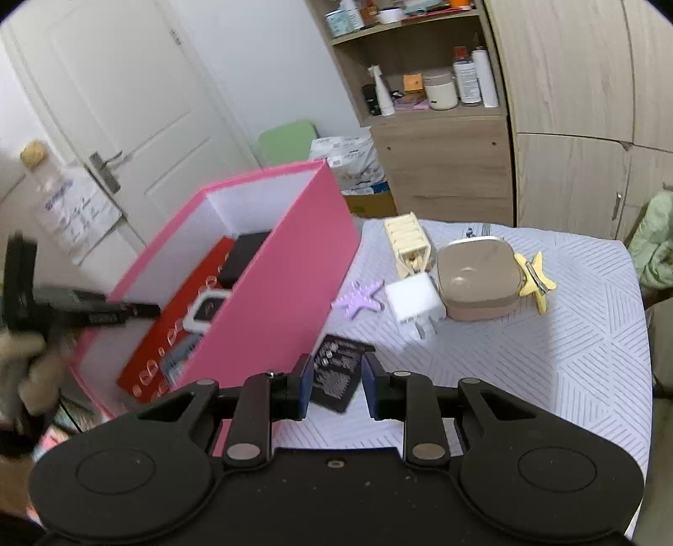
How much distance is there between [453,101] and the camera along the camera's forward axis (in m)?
0.77

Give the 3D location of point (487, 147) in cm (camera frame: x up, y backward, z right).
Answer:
(41.7, -77.9, 44.6)

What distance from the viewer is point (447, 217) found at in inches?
41.74

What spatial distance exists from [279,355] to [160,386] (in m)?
0.16

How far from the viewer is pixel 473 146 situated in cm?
79.9

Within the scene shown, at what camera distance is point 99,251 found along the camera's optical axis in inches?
38.05

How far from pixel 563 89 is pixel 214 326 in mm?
897

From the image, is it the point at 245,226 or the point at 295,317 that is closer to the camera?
the point at 295,317

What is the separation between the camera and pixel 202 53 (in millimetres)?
1135

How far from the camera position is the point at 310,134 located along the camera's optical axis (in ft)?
4.40

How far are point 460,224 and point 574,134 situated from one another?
2.188ft

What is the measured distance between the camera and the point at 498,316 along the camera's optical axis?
22.7 cm

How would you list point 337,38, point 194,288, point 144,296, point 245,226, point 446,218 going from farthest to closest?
point 446,218
point 337,38
point 245,226
point 194,288
point 144,296

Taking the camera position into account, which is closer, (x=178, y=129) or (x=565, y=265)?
(x=565, y=265)

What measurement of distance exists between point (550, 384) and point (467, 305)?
0.09 metres

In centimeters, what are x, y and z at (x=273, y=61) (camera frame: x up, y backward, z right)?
(101.8, -111.1, -28.2)

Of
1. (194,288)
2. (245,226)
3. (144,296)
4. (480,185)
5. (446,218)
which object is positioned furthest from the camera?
(446,218)

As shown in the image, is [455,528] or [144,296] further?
[144,296]

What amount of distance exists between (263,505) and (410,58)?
1232 mm

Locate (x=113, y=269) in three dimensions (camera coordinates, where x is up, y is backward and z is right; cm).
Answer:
(7.6, -102.3, -89.5)

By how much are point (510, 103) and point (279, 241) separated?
2.608 ft

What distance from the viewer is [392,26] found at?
632 mm

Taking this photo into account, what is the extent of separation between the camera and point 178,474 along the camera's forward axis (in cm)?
4.5
